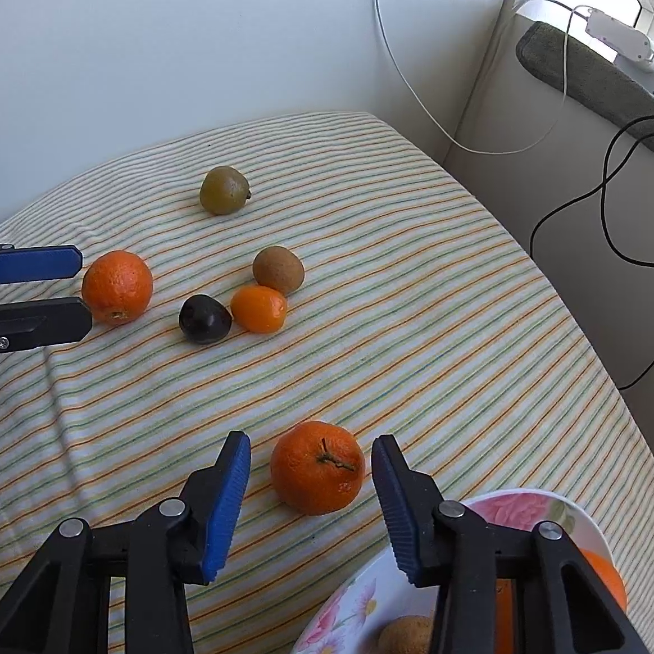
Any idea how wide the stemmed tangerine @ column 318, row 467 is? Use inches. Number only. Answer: 1.4
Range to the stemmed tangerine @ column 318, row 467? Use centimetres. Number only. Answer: 11.9
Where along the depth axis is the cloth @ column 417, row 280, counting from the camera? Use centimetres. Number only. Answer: 20.1
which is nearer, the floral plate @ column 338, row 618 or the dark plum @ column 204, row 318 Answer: floral plate
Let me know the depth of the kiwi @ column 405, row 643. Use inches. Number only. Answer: 3.6
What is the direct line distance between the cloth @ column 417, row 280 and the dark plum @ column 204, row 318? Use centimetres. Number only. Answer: 12.7
